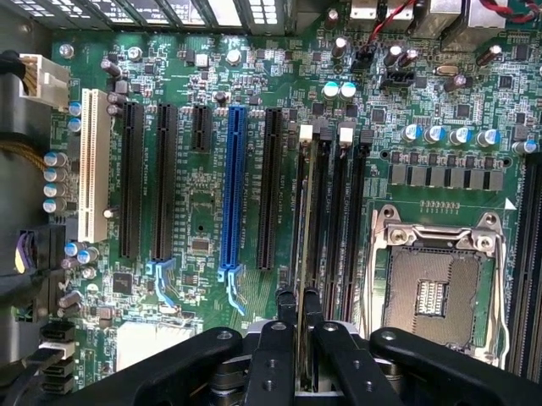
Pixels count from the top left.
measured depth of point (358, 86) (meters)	0.185
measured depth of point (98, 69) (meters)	0.194
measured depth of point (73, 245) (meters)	0.194
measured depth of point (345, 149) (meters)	0.177
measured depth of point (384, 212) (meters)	0.187
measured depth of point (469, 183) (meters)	0.178
